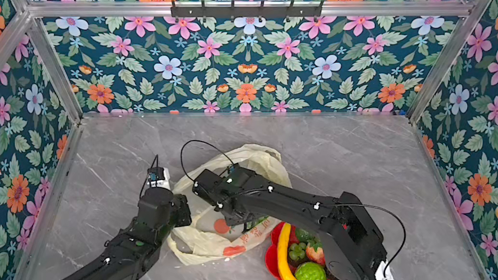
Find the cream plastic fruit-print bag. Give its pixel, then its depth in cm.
(208, 239), 88.0 cm
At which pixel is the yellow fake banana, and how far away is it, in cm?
(291, 279), 81.9 cm
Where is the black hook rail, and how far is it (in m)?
(232, 12), 0.939 m
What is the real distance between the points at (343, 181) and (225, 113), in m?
0.47
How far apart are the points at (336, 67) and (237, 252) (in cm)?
65.3
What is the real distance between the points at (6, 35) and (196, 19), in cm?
47.9
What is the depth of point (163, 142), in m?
1.16
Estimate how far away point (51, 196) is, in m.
1.08
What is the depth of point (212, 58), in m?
1.10
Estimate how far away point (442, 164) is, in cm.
112.2
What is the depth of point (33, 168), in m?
1.03
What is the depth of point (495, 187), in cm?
91.1
